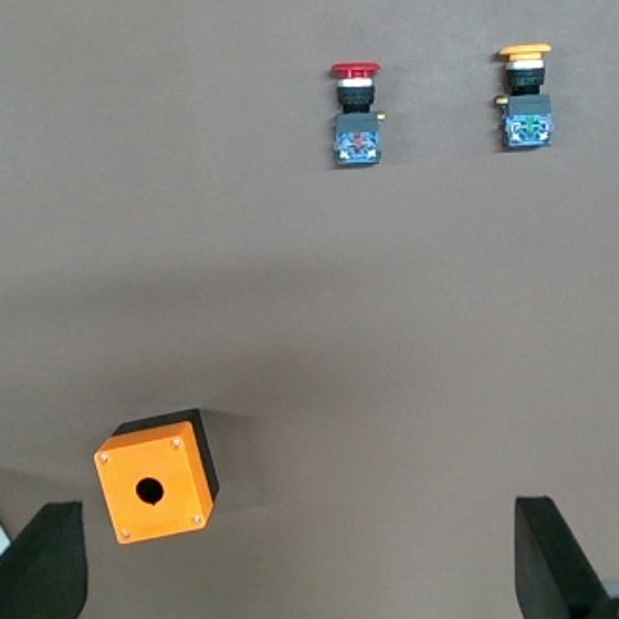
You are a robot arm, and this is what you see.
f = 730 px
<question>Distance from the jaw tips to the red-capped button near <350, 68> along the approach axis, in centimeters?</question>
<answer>That'd be 41.0 cm.</answer>
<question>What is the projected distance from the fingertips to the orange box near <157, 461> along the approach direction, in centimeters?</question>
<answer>About 38.1 cm along the axis.</answer>
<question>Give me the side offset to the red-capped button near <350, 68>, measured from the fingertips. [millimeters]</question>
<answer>16 mm right to line up with the red-capped button near <350, 68>.</answer>
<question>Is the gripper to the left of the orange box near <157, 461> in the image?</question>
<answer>no</answer>
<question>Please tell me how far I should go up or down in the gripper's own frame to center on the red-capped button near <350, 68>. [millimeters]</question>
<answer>The up/down move of the end effector in its own frame that lines it up with the red-capped button near <350, 68> is 148 mm up.</answer>
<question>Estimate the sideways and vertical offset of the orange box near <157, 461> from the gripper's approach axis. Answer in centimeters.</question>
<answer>Aligning the claw with the orange box near <157, 461> in the gripper frame takes 13.2 cm left and 15.0 cm down.</answer>
